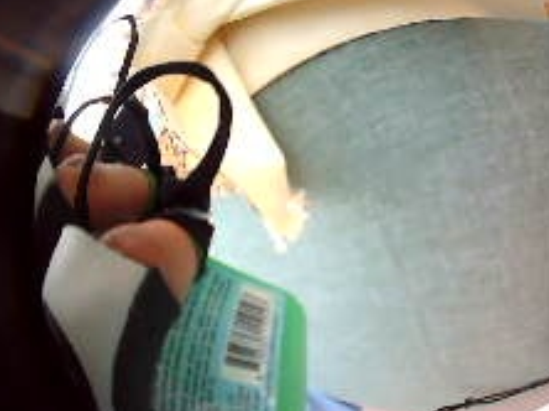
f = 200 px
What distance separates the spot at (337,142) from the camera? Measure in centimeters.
About 12.8 centimeters.

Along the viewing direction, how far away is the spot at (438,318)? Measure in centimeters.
That's 10.3 centimeters.

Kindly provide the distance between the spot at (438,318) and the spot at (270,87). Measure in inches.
They're about 9.2 inches apart.

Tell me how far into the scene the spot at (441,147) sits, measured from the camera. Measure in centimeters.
I'd say 8.5 centimeters.

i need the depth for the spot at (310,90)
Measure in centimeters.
13.3 centimeters or so.

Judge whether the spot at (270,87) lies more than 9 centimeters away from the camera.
Yes

